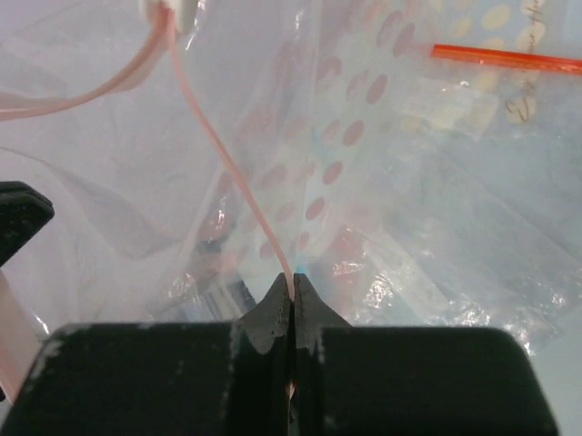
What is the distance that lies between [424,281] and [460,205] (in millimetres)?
95

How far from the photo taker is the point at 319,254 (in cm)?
51.9

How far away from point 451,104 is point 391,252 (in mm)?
193

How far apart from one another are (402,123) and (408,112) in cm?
1.6

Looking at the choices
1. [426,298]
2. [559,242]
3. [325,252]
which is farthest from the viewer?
[325,252]

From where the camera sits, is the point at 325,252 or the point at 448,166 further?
the point at 325,252

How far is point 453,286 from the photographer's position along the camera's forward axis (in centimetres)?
39.0

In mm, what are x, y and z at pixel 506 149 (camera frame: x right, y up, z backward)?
(222, 72, -378)

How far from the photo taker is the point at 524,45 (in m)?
0.382

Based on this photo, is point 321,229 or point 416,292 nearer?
point 416,292

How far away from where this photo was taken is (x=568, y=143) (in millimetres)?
341

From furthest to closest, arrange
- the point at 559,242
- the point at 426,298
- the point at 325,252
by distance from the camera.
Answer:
the point at 325,252, the point at 426,298, the point at 559,242

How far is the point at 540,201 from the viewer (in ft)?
1.146

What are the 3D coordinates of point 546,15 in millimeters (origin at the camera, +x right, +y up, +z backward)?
(261, 212, -373)

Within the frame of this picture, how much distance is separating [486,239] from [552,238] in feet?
0.190

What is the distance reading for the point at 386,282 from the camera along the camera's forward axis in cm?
44.3

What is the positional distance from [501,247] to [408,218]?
109 mm

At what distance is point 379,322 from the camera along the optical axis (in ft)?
1.437

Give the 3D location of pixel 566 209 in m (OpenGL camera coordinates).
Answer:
(0.253, 0.007, -0.334)

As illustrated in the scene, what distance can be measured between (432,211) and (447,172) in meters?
0.049

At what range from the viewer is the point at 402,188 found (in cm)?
45.3

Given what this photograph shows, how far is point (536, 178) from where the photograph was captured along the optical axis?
0.355 m

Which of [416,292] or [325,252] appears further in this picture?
[325,252]
